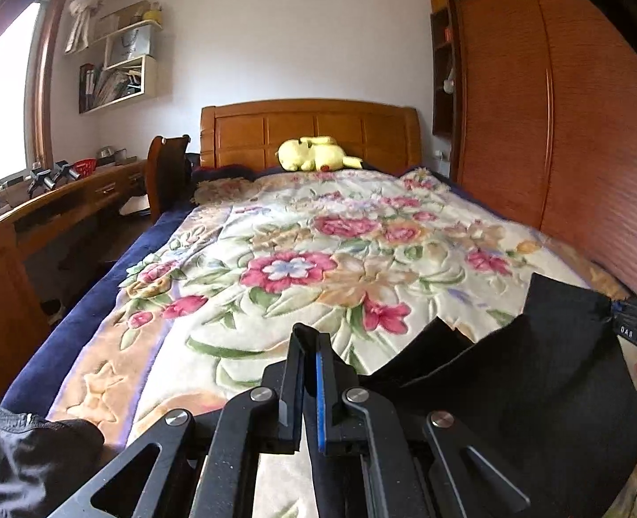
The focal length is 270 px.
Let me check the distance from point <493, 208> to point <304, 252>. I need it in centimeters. about 108.3 cm
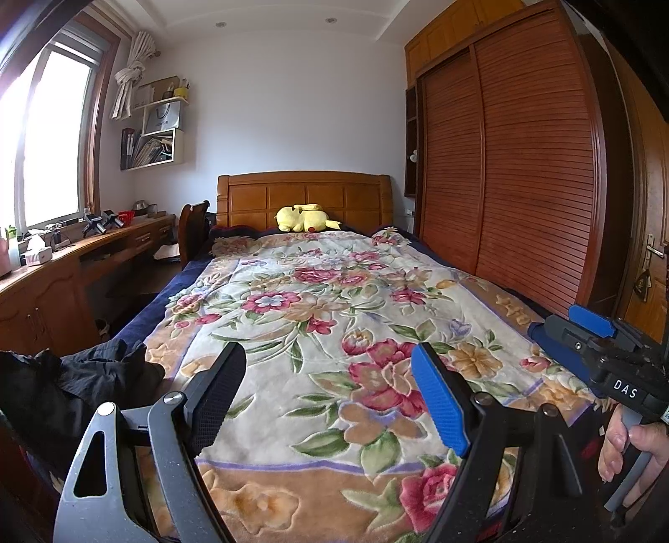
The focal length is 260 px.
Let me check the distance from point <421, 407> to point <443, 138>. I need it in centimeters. about 157.6 cm
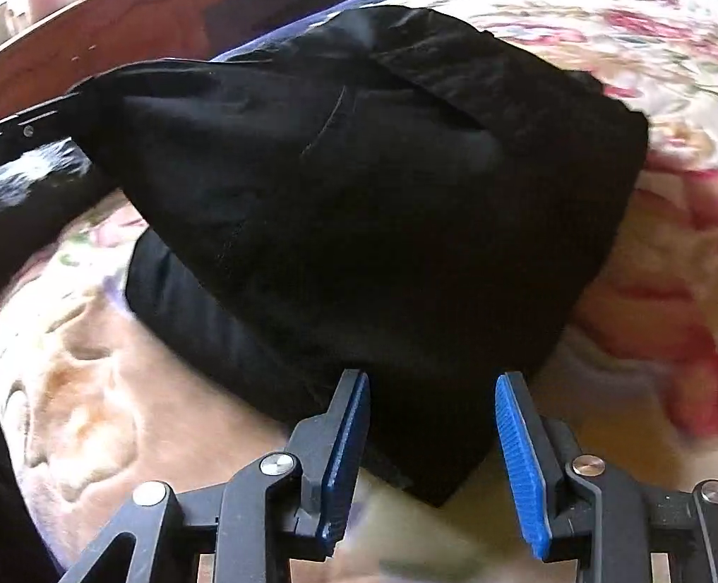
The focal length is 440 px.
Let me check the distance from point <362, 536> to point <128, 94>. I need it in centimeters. about 19.8 cm
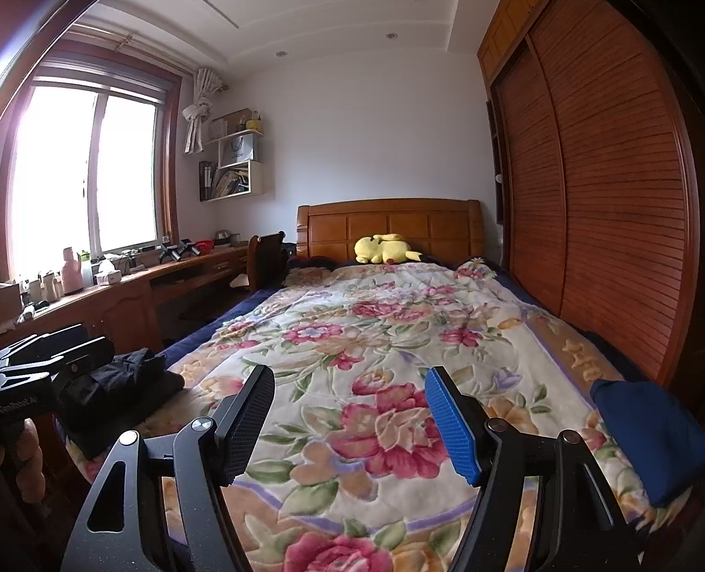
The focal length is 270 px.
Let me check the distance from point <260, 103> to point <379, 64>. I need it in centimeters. about 106.9 cm
